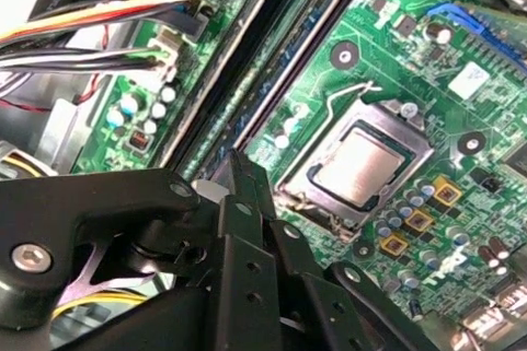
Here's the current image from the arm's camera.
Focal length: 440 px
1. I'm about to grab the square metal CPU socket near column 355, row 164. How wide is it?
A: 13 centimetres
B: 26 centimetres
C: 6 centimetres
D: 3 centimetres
C
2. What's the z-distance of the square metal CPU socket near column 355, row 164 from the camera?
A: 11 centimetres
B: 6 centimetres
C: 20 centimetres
C
